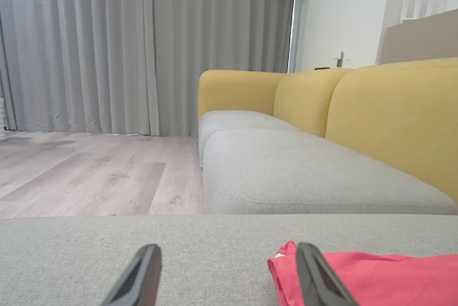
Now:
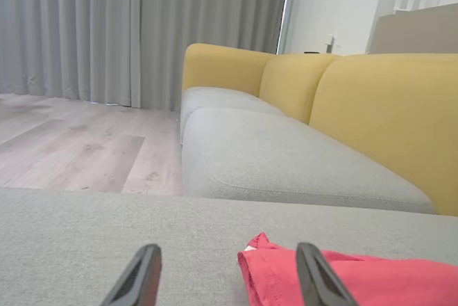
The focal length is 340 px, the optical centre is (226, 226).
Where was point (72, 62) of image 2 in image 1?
[93, 98]
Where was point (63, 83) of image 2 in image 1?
[86, 118]
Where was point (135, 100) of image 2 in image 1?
[154, 128]
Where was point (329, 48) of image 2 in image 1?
[339, 62]
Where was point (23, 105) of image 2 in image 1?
[50, 141]
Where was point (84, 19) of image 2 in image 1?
[102, 57]
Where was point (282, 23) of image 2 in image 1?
[290, 43]
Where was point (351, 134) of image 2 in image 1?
[368, 144]
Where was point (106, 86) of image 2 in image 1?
[126, 118]
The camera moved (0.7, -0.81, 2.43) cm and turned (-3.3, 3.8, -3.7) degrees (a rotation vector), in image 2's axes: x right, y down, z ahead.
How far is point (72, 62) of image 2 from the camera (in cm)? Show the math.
Same point in image 1: (93, 98)
Lens distortion: small
Without the rotation = (93, 98) rotated by (3.3, -3.8, 3.7) degrees = (72, 61)
Parallax in y = 61 - 62 = -1 px, too small to triangulate
Estimated depth ≈ 331.7 cm
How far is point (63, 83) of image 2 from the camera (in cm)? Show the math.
Same point in image 1: (86, 118)
Lens distortion: small
Without the rotation = (86, 118) rotated by (3.3, -3.8, 3.7) degrees = (64, 82)
Parallax in x = 64 - 63 = 1 px, too small to triangulate
Estimated depth ≈ 337.7 cm
